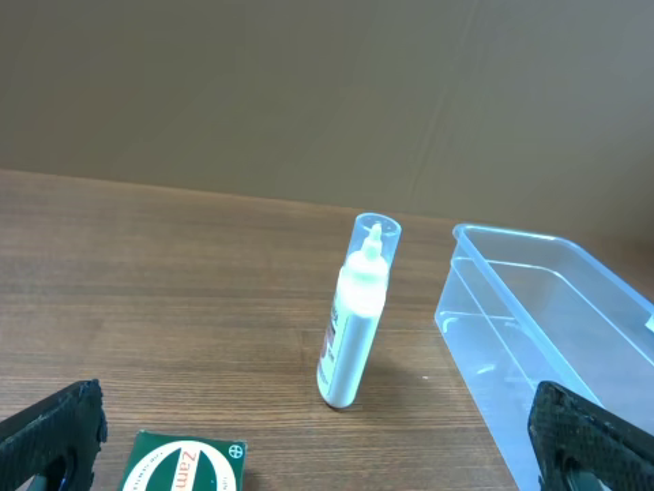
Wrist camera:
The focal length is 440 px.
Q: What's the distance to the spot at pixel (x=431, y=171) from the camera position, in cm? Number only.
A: 62.9
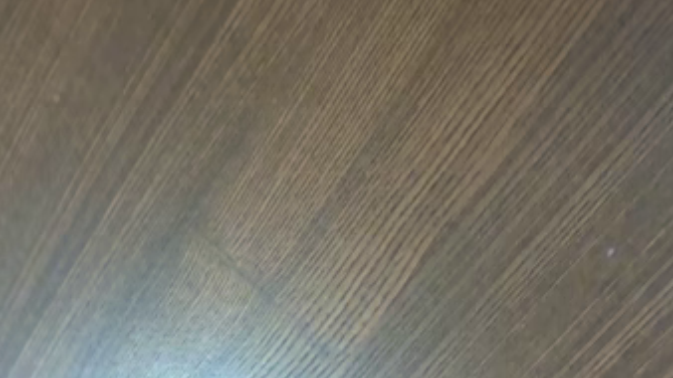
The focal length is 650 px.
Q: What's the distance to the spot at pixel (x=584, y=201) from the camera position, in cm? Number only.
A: 26.9
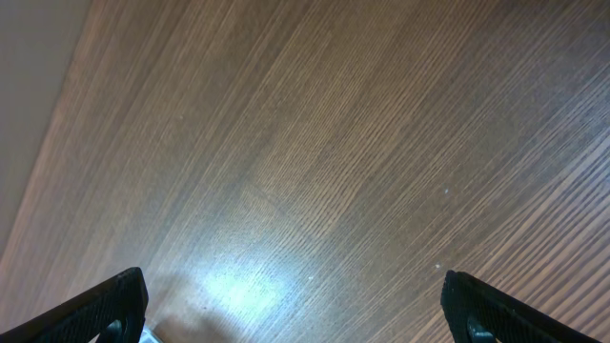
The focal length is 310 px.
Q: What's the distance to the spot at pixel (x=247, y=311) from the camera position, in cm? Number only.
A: 33.9
